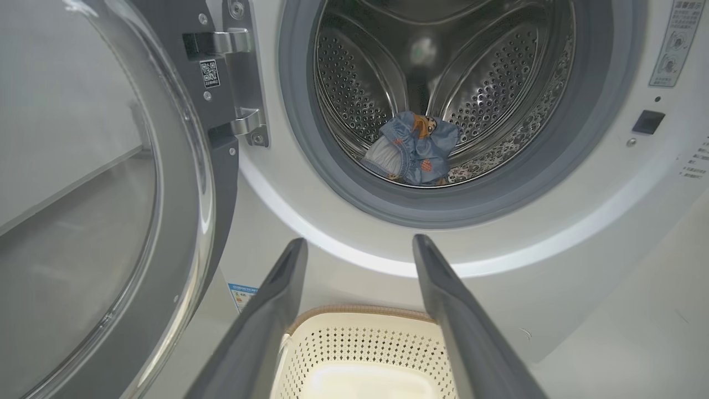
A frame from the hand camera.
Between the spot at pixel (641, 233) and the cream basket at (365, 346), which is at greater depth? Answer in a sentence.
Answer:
Between the spot at pixel (641, 233) and the cream basket at (365, 346), the object deeper in the scene is the cream basket at (365, 346).
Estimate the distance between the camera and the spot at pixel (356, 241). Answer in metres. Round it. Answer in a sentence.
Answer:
The distance from the camera to the spot at pixel (356, 241) is 0.37 m.
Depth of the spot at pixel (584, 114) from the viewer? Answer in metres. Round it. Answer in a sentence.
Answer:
The picture puts the spot at pixel (584, 114) at a depth of 0.26 m.
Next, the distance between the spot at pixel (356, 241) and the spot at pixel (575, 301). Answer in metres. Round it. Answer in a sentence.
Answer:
Between the spot at pixel (356, 241) and the spot at pixel (575, 301), the distance is 0.33 m.
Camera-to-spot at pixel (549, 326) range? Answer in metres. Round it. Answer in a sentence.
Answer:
In this image, the depth of the spot at pixel (549, 326) is roughly 0.43 m.
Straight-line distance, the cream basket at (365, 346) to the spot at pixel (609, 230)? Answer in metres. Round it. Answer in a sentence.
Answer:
distance from the cream basket at (365, 346) to the spot at pixel (609, 230) is roughly 0.38 m
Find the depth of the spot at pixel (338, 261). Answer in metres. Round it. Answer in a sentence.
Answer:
The estimated depth of the spot at pixel (338, 261) from the camera is 0.39 m.
